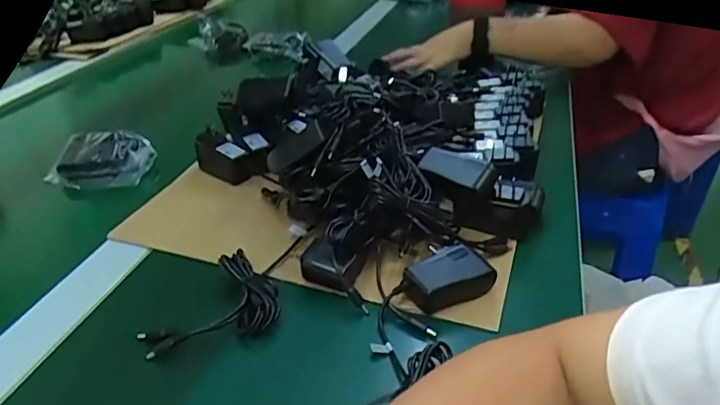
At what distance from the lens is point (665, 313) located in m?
0.27

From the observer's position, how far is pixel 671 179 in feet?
3.46

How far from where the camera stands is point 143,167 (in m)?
0.69

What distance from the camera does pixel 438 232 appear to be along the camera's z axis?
19.51 inches

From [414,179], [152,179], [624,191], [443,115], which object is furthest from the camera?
[624,191]

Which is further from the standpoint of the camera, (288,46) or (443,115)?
(288,46)

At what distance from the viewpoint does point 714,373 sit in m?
0.22

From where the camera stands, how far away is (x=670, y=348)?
9.78 inches

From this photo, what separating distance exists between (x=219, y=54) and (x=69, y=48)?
293mm

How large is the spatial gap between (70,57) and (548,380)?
1.09 metres

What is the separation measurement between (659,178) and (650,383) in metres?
0.93

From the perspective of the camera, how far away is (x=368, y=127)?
621mm

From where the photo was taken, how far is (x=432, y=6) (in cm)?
148.3

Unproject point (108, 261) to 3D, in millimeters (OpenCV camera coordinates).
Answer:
(-244, 58, 527)

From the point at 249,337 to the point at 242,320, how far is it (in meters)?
0.01

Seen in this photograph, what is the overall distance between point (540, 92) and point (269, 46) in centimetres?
53.1

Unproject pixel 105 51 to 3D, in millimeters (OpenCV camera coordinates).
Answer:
(-514, -305, 1096)

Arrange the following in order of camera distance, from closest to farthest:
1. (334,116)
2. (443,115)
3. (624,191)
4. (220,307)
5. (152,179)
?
1. (220,307)
2. (334,116)
3. (443,115)
4. (152,179)
5. (624,191)

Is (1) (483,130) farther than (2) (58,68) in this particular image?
No

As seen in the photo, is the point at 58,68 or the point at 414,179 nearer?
the point at 414,179

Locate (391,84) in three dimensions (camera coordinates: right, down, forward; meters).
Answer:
(0.046, -0.172, 0.788)

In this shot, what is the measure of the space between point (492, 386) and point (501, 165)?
1.019ft

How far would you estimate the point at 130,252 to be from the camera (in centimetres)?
53.3
